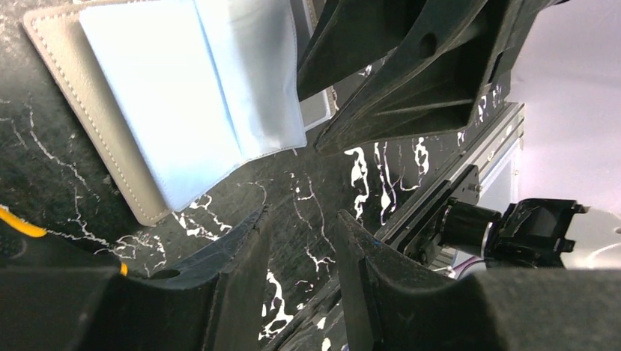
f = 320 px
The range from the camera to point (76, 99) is 145 mm.
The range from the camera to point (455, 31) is 111 mm.
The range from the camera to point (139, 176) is 170 mm.
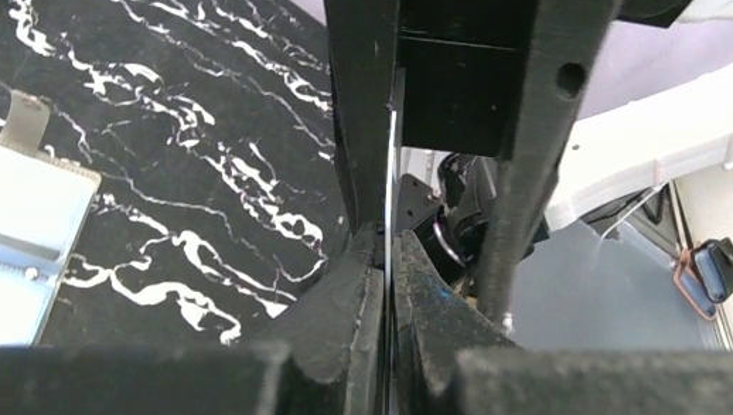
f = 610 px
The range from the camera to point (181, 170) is 450 mm.
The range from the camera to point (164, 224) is 420 mm.
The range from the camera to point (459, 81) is 178 mm.
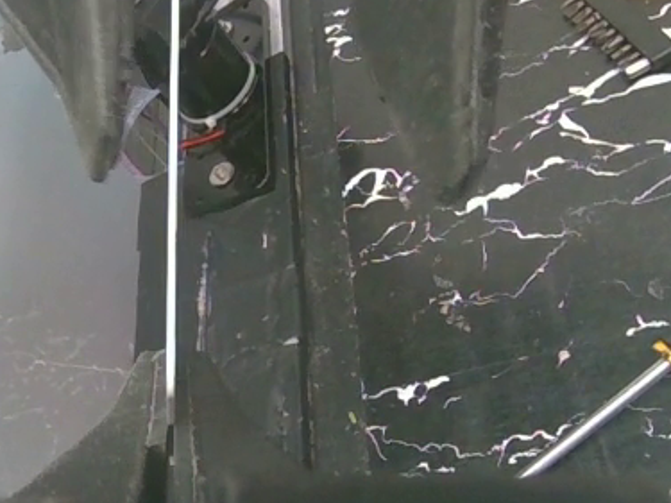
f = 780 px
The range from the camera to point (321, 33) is 563 mm.
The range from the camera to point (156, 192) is 564 mm.
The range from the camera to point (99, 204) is 591 mm.
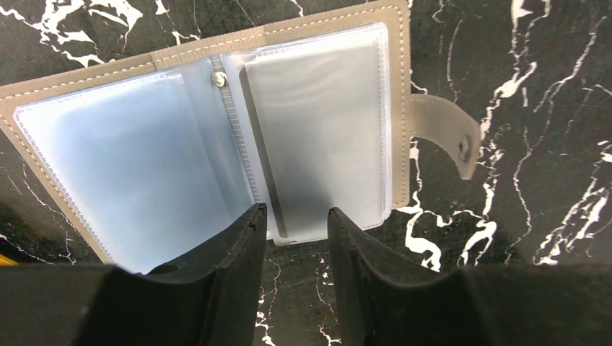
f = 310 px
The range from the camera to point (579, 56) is 153 mm.
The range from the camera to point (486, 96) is 155 mm.
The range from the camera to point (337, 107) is 127 mm.
